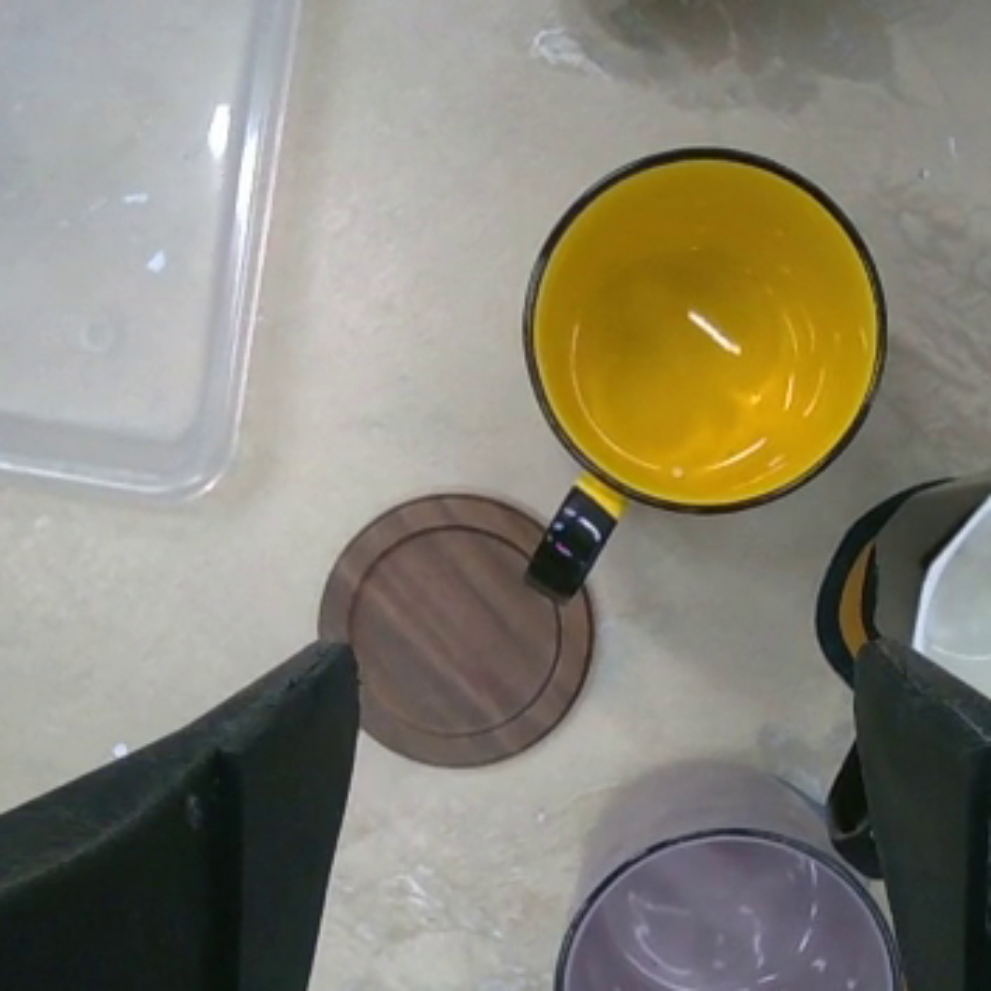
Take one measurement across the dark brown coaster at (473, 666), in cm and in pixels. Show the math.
Real span: about 8.8 cm
Edge pixels: (399, 510), (520, 751)
Span in the image = sqrt((520 - 399)^2 + (751 - 510)^2) = 270 px
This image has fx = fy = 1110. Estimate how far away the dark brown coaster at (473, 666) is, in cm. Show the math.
Distance = focal length * real span / span in the image = 1110 * 8.8 / 270 = 36.2 cm
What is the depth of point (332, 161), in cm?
35.9
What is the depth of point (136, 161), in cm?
36.1
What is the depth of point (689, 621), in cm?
36.6
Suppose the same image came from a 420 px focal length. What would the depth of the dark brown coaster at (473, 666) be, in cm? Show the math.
Distance = focal length * real span / span in the image = 420 * 8.8 / 270 = 13.7 cm
